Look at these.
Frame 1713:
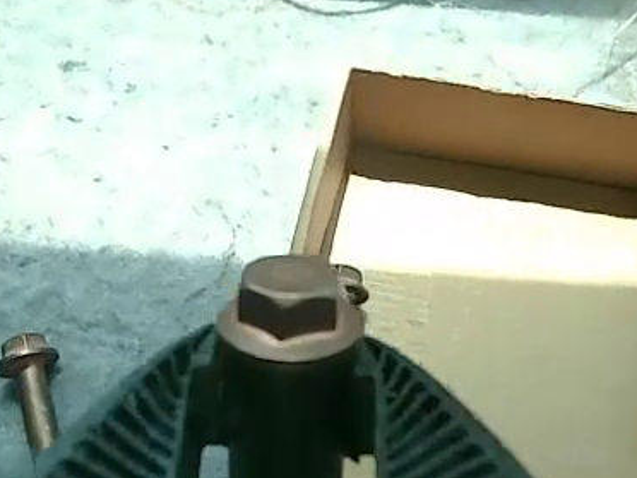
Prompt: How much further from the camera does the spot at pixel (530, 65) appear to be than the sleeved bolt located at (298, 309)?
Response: 239 mm.

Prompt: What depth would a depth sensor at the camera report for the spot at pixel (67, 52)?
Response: 347 mm.

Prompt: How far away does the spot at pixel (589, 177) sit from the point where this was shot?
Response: 314 mm.

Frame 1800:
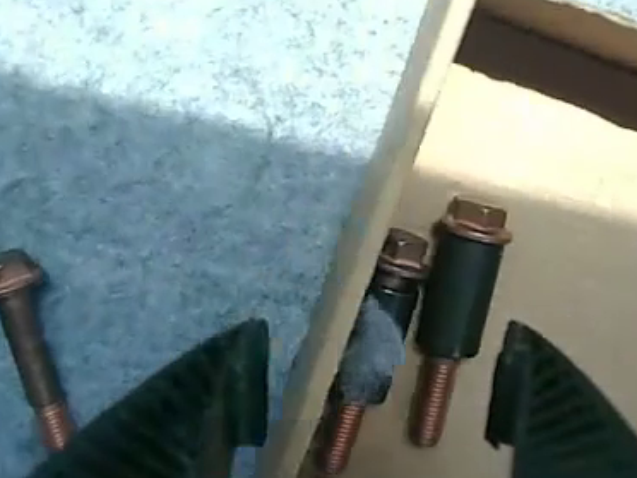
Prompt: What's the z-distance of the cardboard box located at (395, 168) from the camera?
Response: 170 mm.

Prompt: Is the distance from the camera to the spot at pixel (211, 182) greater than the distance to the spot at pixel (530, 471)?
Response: Yes.

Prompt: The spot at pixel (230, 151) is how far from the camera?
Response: 219 mm.

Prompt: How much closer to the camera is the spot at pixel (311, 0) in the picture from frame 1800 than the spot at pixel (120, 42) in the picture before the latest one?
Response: 140 mm.

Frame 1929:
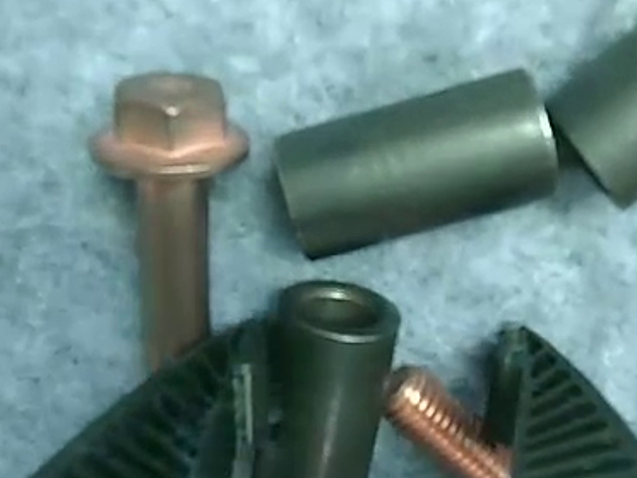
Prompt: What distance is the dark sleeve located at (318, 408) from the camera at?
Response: 105 mm.

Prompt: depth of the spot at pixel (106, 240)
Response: 115 mm.

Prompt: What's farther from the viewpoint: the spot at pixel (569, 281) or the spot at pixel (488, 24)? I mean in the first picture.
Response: The spot at pixel (488, 24).

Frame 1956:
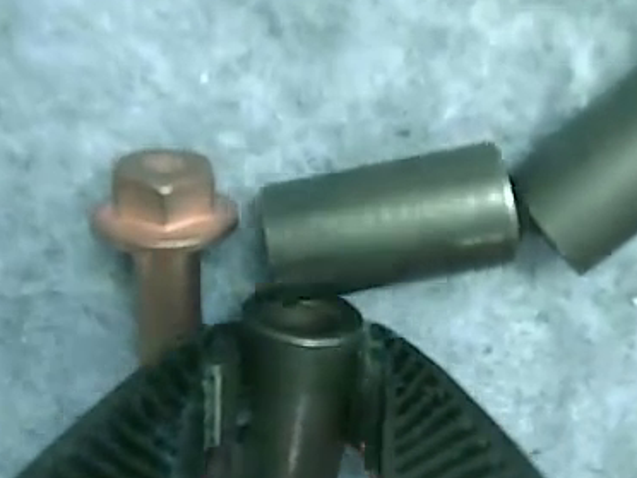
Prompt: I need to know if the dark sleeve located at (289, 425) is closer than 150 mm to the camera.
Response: Yes.

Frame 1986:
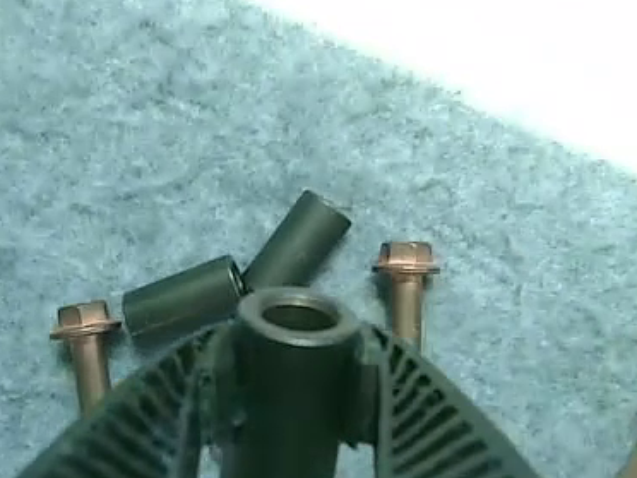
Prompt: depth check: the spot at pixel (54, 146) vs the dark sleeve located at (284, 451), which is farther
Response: The spot at pixel (54, 146).

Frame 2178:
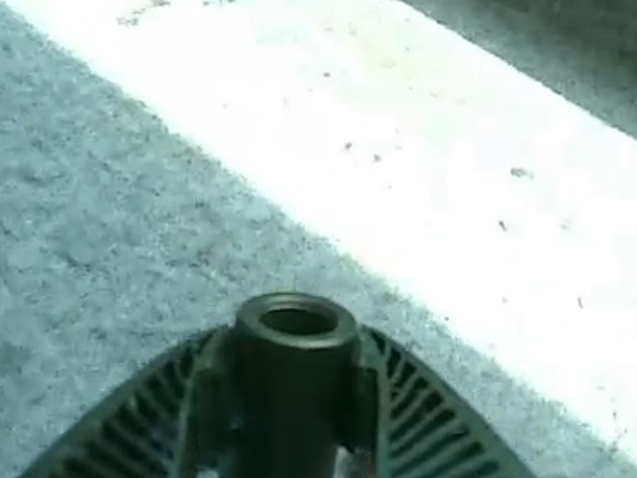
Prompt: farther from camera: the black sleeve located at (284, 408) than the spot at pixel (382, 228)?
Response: No.

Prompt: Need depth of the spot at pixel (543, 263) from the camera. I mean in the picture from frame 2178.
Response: 308 mm.

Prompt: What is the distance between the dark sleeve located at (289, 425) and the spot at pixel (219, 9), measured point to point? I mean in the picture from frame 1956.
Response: 60 mm.

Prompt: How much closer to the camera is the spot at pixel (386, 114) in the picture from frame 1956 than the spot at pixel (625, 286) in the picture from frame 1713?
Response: 183 mm.

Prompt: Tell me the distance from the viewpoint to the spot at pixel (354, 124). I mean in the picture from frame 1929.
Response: 97 mm.

